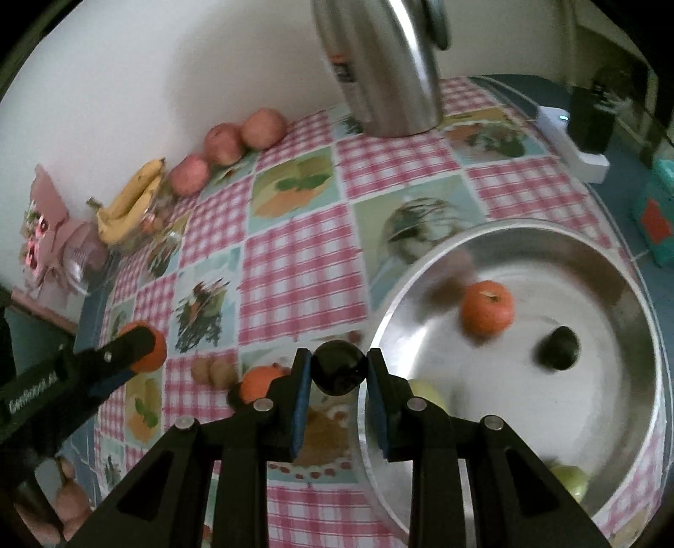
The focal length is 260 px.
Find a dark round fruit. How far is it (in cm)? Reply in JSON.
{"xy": [338, 362], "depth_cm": 11.0}
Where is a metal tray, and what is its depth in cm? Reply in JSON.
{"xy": [537, 261], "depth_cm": 14.6}
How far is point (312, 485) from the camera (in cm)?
15.0
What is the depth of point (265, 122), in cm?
31.7
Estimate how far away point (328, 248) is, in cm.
22.9
